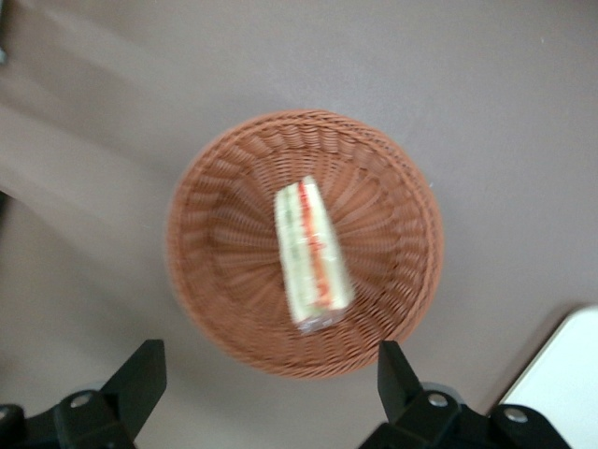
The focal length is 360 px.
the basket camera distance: 41.3 cm.
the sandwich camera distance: 33.5 cm.
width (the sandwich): 5.6 cm.
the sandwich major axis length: 15.0 cm.
